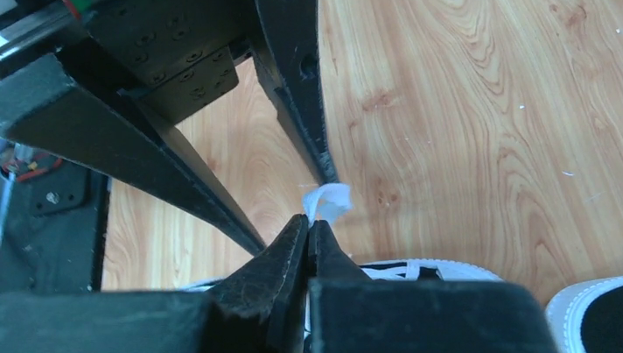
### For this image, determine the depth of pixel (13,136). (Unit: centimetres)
Around 8.8 centimetres.

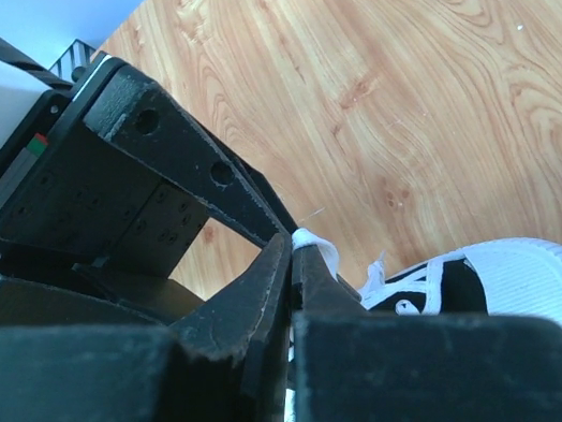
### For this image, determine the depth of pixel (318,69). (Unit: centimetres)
Around 37.0 centimetres.

